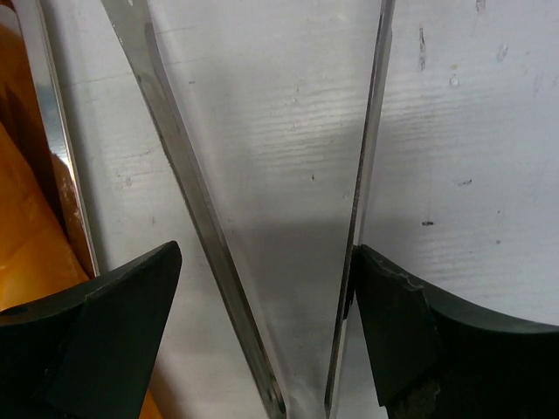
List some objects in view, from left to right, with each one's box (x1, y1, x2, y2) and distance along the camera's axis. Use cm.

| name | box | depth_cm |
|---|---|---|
| metal tray | [0, 0, 100, 278] | 15.3 |
| orange plastic bag | [0, 24, 162, 419] | 14.9 |

